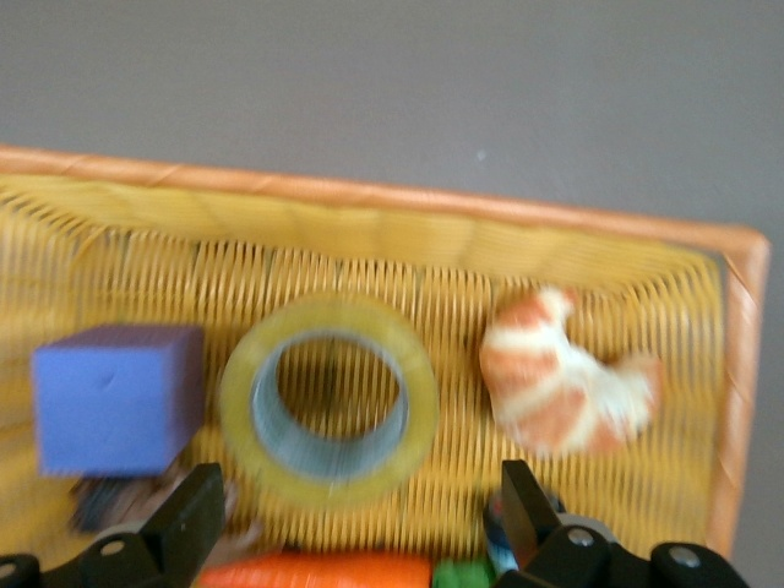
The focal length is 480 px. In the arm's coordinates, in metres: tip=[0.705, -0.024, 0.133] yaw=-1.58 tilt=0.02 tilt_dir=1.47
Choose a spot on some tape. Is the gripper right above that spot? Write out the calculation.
Tape: pixel (311, 471)
Where the gripper would land: (378, 371)
Error right in the image ~ -0.034 m
Error up in the image ~ -0.042 m
Image right, in the arm's axes = (cos(yaw), sin(yaw)) = (cos(-1.58), sin(-1.58)) = (-0.009, -1.000)
Image up, in the arm's axes = (-sin(yaw), cos(yaw)) = (1.000, -0.009)
Move = error right * image right + error up * image up = -0.034 * (-0.009, -1.000) + (-0.042) * (1.000, -0.009) = (-0.042, 0.034) m
Goal = tip + move = (0.705, -0.024) + (-0.042, 0.034) = (0.663, 0.010) m
Distance to move = sqrt((-0.042)**2 + 0.034**2) = 0.054 m
Lined up (within 0.02 m)? 0.054 >= 0.02, so no
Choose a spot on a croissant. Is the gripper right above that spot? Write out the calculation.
Croissant: pixel (561, 403)
Where the gripper would land: (378, 371)
Error right in the image ~ 0.095 m
Error up in the image ~ -0.004 m
Image right, in the arm's axes = (cos(yaw), sin(yaw)) = (cos(-1.58), sin(-1.58)) = (-0.009, -1.000)
Image up, in the arm's axes = (-sin(yaw), cos(yaw)) = (1.000, -0.009)
Move = error right * image right + error up * image up = 0.095 * (-0.009, -1.000) + (-0.004) * (1.000, -0.009) = (-0.005, -0.095) m
Goal = tip + move = (0.705, -0.024) + (-0.005, -0.095) = (0.700, -0.119) m
Distance to move = sqrt((-0.005)**2 + (-0.095)**2) = 0.095 m
Lined up (within 0.02 m)? 0.095 >= 0.02, so no
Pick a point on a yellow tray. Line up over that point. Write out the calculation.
Yellow tray: pixel (110, 239)
Where the gripper would land: (378, 371)
Error right in the image ~ -0.149 m
Error up in the image ~ 0.081 m
Image right, in the arm's axes = (cos(yaw), sin(yaw)) = (cos(-1.58), sin(-1.58)) = (-0.009, -1.000)
Image up, in the arm's axes = (-sin(yaw), cos(yaw)) = (1.000, -0.009)
Move = error right * image right + error up * image up = -0.149 * (-0.009, -1.000) + 0.081 * (1.000, -0.009) = (0.082, 0.148) m
Goal = tip + move = (0.705, -0.024) + (0.082, 0.148) = (0.787, 0.124) m
Distance to move = sqrt(0.082**2 + 0.148**2) = 0.169 m
Already lined up (within 0.02 m)? 0.169 >= 0.02, so no
